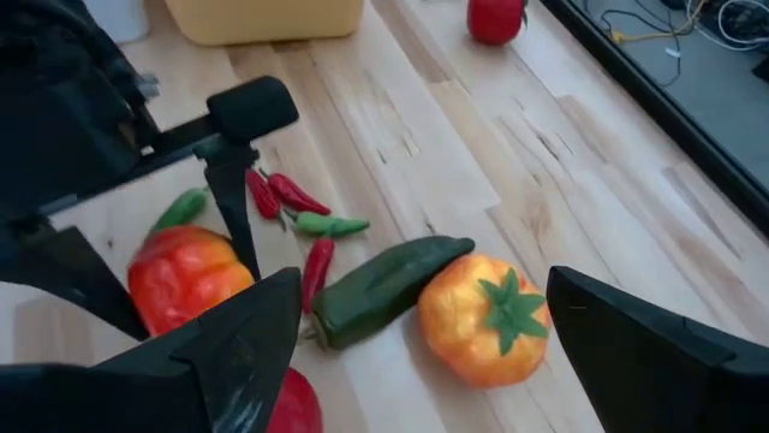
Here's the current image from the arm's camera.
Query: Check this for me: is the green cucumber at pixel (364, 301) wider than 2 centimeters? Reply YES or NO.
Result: YES.
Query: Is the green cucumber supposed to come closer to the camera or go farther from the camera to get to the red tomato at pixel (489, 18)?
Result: Farther.
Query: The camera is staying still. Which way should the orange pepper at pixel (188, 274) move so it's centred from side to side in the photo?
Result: Right.
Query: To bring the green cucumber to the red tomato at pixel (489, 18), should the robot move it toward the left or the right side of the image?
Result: Right.
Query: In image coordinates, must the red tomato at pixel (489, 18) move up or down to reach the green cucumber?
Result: Down.
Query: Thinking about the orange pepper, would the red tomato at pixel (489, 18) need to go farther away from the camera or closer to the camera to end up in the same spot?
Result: Closer.
